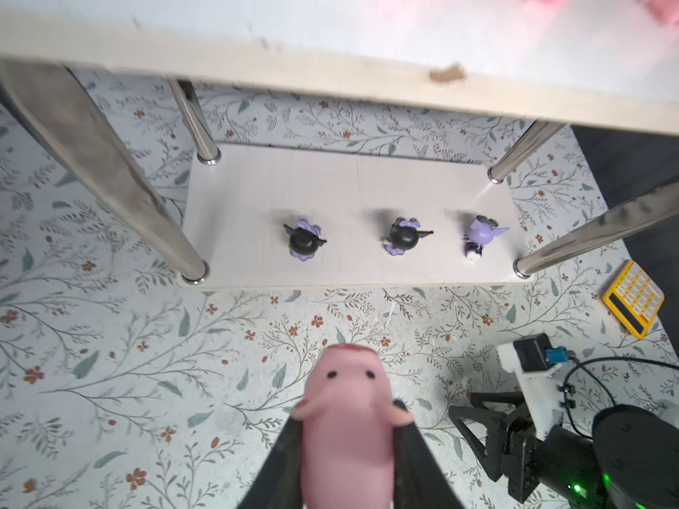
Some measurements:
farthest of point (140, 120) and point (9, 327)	point (140, 120)
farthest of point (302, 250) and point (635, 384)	point (635, 384)
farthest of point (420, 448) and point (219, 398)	point (219, 398)
